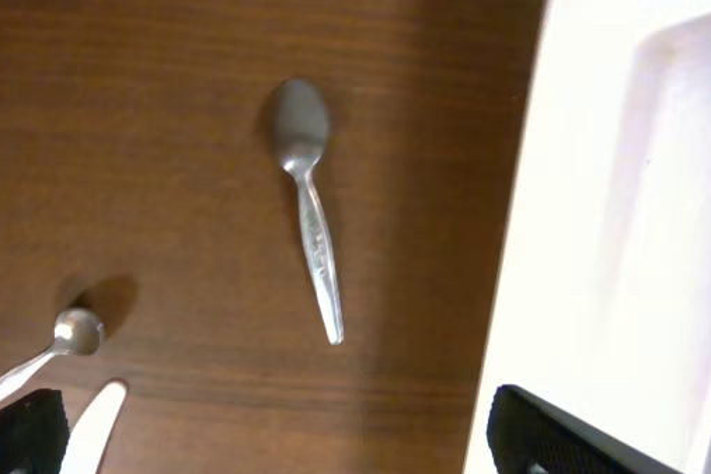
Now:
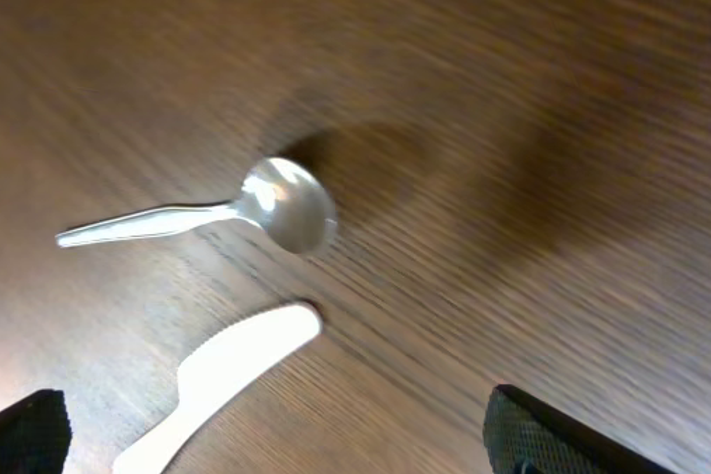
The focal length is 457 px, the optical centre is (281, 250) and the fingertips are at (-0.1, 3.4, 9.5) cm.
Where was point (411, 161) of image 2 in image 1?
[128, 288]
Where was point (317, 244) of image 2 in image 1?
[99, 346]
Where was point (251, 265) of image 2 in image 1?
[73, 378]
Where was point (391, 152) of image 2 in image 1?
[117, 288]
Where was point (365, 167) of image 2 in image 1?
[109, 299]
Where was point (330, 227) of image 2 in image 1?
[102, 335]
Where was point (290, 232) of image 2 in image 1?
[85, 344]
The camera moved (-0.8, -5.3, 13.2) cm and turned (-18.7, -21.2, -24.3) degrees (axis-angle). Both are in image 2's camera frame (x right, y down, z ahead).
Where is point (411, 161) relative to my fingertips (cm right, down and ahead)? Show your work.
Same point in image 1: (128, 288)
Lens distortion: small
With the camera's turn undone = (128, 288) rotated by (18.7, 21.2, 24.3) degrees = (326, 110)
Shift in x = 326 - 411 = -85 px
Pixels from centre = 326 - 281 = 45 px
Depth = (focal length · move right - pixels from centre · move ahead) / shift = (457 · (-0.8) - 45 · 13.2) / (-85) = (-365.6 - 594) / (-85) = -959.6 / (-85) = 11.3 cm
Right of the camera = (x - centre x) · depth / focal length = (411 - 281) · 11.3 / 457 = 3.2 cm
Down from the camera = (y - centre y) · depth / focal length = (161 - 250) · 11.3 / 457 = -2.2 cm
From the fingertips = (right, down, depth) - fingertips = (3.2, -2.2, 11.3) - (-0.1, 3.4, 9.5) = (3.3, -5.6, 1.8) cm
Would the fingertips close on that exact spot? no
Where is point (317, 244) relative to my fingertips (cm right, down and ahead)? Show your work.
Same point in image 1: (99, 346)
Lens distortion: small
With the camera's turn undone = (99, 346) rotated by (18.7, 21.2, 24.3) degrees = (282, 153)
Shift in y = 153 - 244 = -91 px
Pixels from centre = 153 - 250 = -97 px
Depth = (focal length · move down - pixels from centre · move ahead) / shift = (457 · (-5.3) - (-97) · 13.2) / (-91) = (-2422.1 - (-1280.4)) / (-91) = -1141.7 / (-91) = 12.5 cm
Right of the camera = (x - centre x) · depth / focal length = (317 - 281) · 12.5 / 457 = 1.0 cm
Down from the camera = (y - centre y) · depth / focal length = (244 - 250) · 12.5 / 457 = -0.2 cm
From the fingertips = (right, down, depth) - fingertips = (1.0, -0.2, 12.5) - (-0.1, 3.4, 9.5) = (1.1, -3.6, 3.0) cm
Would the fingertips close on that exact spot? no
